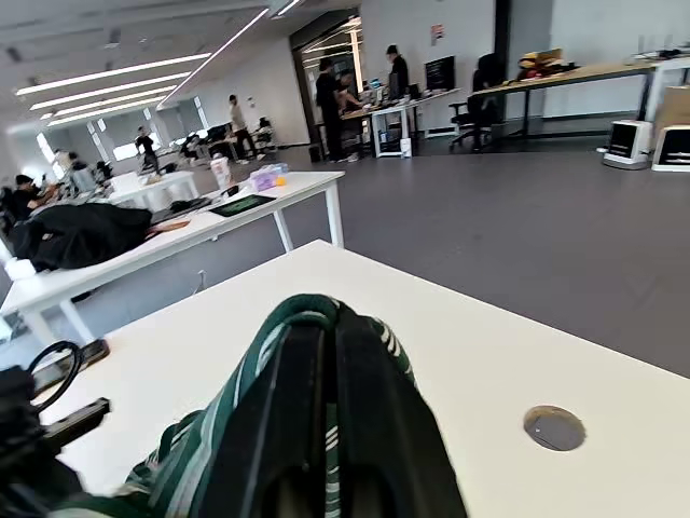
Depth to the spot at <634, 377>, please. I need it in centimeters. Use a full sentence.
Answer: In this image, the depth of the spot at <634, 377> is roughly 34.2 centimeters.
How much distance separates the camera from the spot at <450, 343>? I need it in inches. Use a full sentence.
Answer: The distance from the camera to the spot at <450, 343> is 17.4 inches.
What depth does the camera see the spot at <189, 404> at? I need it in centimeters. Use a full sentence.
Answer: The spot at <189, 404> lies at roughly 44.5 centimeters from the camera.
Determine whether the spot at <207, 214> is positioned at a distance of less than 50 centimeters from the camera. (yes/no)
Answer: no
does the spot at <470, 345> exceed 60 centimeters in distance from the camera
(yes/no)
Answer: no
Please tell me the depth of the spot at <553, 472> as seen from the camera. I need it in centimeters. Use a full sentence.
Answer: In camera coordinates, the spot at <553, 472> has a depth of 28.7 centimeters.
